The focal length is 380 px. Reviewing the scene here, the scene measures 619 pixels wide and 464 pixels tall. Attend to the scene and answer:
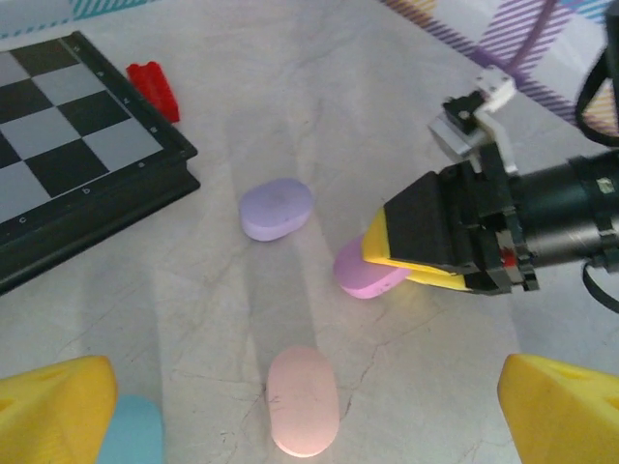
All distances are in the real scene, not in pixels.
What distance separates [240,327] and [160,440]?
8.3cm

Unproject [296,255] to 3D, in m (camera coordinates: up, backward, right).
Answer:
(-0.017, -0.296, -0.006)

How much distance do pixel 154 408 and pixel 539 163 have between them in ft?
1.416

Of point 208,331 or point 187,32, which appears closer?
point 208,331

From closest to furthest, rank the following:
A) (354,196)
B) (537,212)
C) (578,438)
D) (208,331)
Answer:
(578,438) → (537,212) → (208,331) → (354,196)

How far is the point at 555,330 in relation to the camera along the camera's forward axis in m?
0.298

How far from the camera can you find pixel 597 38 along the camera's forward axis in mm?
467

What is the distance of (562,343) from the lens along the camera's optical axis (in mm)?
292

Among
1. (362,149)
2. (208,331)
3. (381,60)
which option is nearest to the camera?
(208,331)

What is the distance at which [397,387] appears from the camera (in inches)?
9.96

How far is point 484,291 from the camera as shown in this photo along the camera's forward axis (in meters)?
0.250

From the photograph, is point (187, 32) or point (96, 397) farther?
point (187, 32)

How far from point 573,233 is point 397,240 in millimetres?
90

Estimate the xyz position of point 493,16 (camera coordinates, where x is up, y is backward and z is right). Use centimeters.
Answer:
(30.7, -53.3, 26.9)

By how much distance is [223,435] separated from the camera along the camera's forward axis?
22.1 cm

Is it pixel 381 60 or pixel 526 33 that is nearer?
pixel 381 60

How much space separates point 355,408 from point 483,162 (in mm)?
167

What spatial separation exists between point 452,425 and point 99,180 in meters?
0.285

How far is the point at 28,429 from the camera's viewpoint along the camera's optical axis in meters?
0.065

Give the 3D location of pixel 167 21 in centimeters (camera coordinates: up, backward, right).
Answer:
(24.8, -44.0, -15.9)

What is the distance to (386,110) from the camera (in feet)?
1.364

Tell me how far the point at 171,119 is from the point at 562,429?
0.354m

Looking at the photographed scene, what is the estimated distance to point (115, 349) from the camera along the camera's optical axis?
0.236m
